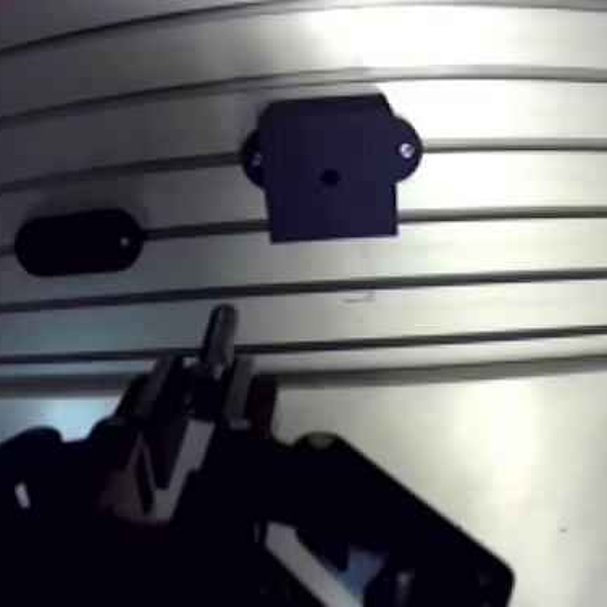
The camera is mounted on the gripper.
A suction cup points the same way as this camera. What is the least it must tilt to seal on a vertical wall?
About 63°.
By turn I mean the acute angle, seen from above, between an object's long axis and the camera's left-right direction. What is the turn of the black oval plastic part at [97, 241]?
About 0°.
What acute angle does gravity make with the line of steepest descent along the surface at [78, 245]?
About 66°.
